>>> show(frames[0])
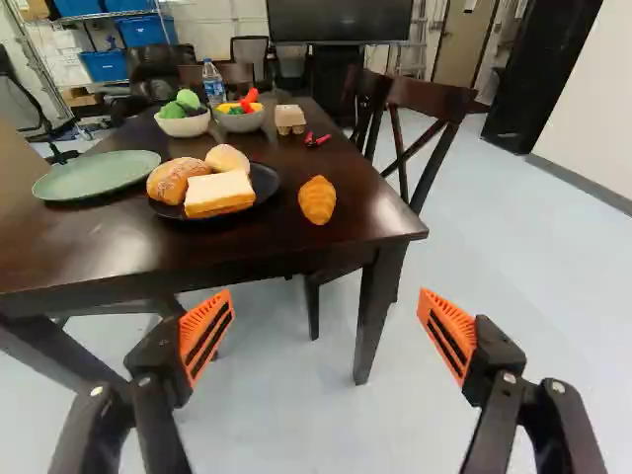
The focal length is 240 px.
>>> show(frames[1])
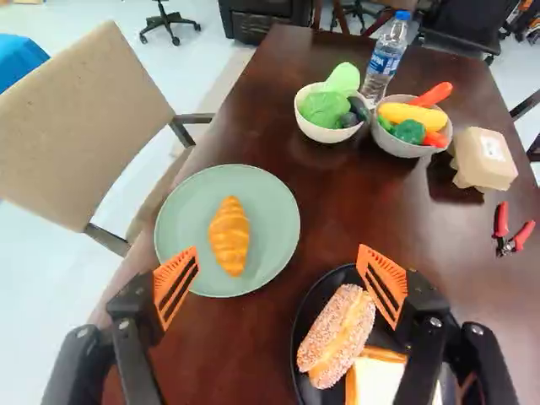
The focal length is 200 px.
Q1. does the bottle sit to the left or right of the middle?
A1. right

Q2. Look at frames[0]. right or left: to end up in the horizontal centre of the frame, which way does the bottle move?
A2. right

